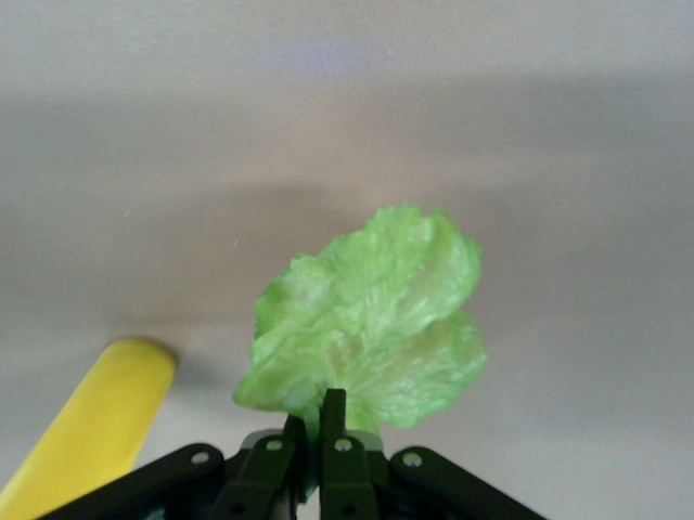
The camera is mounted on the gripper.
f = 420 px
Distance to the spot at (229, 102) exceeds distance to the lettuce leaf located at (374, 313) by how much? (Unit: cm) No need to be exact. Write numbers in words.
six centimetres
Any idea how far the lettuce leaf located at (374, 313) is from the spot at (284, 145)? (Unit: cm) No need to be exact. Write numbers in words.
eleven centimetres
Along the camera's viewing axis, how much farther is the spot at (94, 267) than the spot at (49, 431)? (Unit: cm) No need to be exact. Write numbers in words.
four centimetres
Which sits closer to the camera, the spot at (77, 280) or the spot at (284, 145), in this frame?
the spot at (284, 145)
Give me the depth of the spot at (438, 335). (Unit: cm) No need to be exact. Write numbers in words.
sixteen centimetres
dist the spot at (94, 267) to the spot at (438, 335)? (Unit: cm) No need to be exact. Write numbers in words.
twenty-one centimetres
